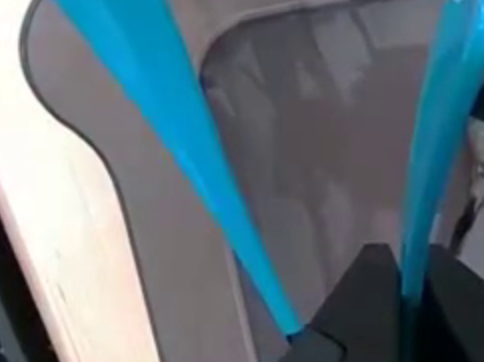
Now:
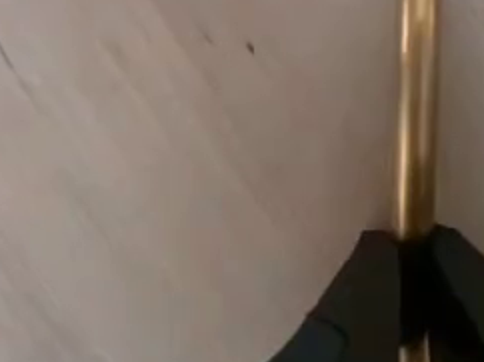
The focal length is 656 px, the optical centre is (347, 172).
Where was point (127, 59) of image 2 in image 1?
out of view
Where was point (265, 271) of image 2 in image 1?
out of view
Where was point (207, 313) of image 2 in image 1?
out of view
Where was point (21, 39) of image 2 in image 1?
out of view
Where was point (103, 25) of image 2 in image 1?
out of view
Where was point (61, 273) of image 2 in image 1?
out of view
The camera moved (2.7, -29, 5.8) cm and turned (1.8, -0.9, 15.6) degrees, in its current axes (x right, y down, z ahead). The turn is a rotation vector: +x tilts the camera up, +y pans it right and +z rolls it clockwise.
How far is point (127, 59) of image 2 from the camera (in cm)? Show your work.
Match in image 1: out of view, so can't triangulate
Depth by eye ≈ 10.2 cm
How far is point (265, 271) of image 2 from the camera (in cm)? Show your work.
Match in image 1: out of view, so can't triangulate
Depth by eye ≈ 10.7 cm
